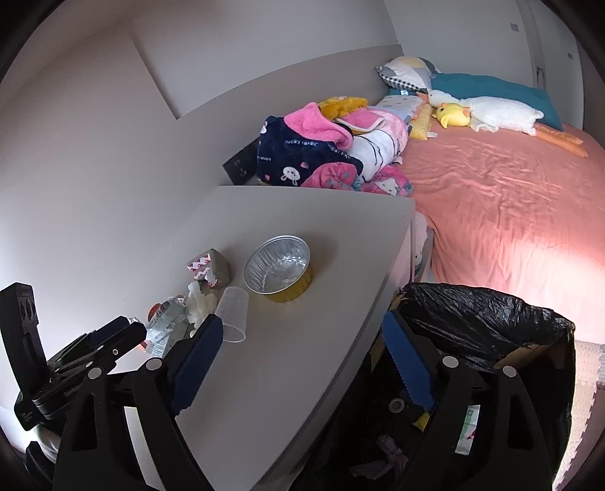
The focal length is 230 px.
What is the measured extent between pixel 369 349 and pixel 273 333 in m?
0.132

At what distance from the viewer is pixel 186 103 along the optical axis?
0.435 metres

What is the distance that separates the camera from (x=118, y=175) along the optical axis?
0.361 m

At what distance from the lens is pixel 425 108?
40.95 inches

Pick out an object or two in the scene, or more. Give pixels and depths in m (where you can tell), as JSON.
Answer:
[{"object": "black-bagged bin", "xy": [491, 313], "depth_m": 0.248}, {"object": "pink bed", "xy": [510, 196]}, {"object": "foil cup", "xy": [278, 268], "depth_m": 0.303}]

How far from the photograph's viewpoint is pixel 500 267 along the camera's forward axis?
0.537m

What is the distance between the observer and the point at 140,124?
36.3cm

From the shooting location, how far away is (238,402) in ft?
0.652

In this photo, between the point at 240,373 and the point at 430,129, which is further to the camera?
the point at 430,129

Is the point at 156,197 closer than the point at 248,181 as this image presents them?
Yes

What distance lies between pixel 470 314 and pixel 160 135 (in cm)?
69.9

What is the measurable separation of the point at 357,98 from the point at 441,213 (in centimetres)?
53.5

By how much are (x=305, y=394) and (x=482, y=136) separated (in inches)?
51.57

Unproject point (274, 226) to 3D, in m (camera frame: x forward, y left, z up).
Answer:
(0.365, 0.046, 0.044)

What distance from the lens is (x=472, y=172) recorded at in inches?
26.39

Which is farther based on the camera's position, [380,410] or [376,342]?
[380,410]

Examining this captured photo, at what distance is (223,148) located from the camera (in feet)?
1.847

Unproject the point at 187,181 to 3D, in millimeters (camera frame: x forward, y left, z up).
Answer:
(509, 289, 183)
